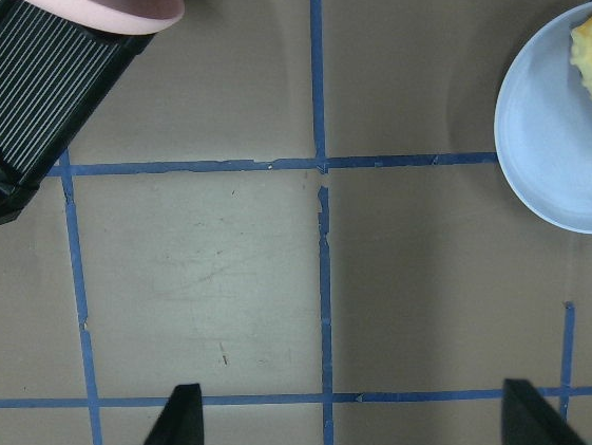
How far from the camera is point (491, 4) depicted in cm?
42.3

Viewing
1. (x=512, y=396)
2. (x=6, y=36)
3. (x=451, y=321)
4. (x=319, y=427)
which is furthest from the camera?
(x=319, y=427)

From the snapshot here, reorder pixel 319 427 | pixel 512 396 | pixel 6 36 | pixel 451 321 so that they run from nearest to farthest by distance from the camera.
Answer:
pixel 512 396, pixel 6 36, pixel 451 321, pixel 319 427

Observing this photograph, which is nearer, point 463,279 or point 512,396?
point 512,396

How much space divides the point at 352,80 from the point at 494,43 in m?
0.130

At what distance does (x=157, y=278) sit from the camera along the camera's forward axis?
0.501 metres

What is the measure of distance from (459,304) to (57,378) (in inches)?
16.76

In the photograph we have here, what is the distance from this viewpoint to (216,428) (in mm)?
537

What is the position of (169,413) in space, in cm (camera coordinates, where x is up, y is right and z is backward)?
(-4.7, -3.1, -12.3)

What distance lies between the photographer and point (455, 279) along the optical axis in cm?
48.7

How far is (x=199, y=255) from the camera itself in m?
0.493

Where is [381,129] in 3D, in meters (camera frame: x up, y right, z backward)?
(0.086, 0.079, -0.455)

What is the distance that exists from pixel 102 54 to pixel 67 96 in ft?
0.164

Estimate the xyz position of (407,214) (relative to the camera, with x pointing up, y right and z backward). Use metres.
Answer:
(0.008, 0.108, -0.473)

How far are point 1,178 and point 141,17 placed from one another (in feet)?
0.755

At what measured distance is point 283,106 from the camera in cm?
45.3

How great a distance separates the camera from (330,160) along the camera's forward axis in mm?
464

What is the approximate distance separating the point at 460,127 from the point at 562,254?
0.538 feet

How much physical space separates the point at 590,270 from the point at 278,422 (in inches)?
14.04

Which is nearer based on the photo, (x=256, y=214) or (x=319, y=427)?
(x=256, y=214)

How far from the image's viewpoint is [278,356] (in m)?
0.515

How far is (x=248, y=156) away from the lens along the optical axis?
1.530ft

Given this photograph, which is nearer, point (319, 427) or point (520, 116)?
point (520, 116)
